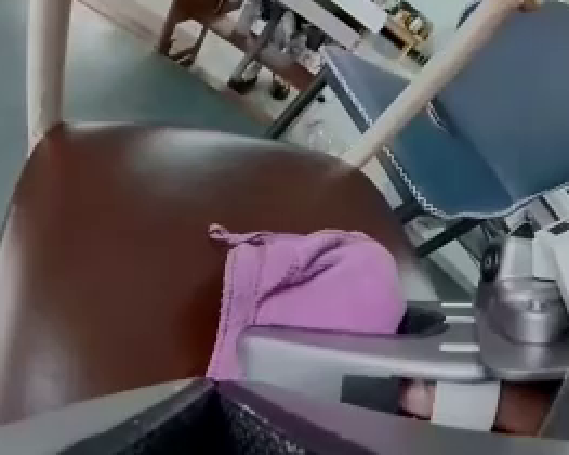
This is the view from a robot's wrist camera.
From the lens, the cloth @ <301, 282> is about 0.152 metres away.
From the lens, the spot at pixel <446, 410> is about 0.098 metres away.
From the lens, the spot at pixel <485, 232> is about 1.382 metres away.
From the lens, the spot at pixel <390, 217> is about 0.368 metres away.
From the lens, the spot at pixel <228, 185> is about 0.257 metres away.
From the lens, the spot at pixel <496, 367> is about 0.089 metres away.
